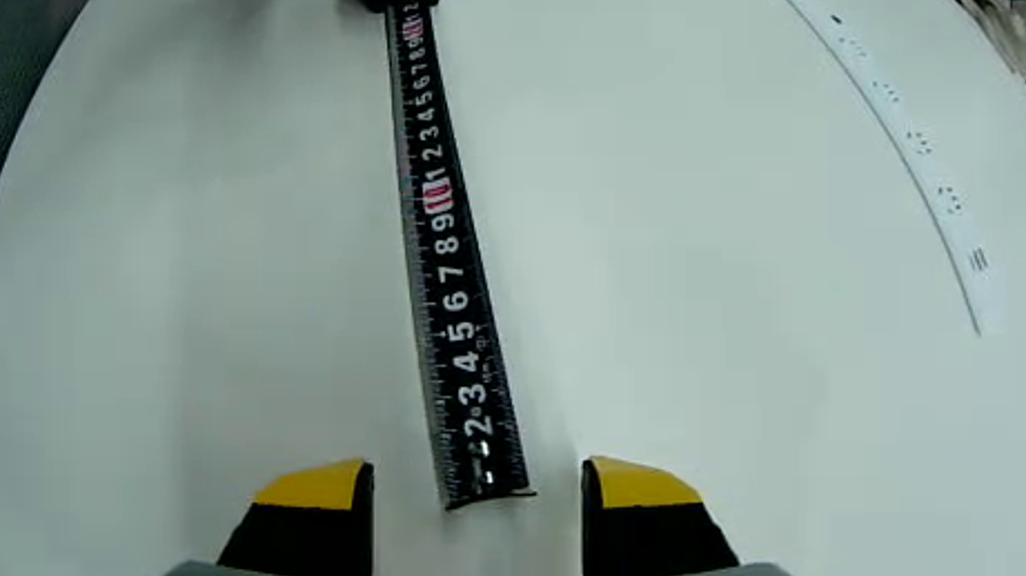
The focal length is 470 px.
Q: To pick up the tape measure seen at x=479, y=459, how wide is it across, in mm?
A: Somewhere near 25 mm.
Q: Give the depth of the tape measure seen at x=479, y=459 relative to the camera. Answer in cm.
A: I'd estimate 12.4 cm.
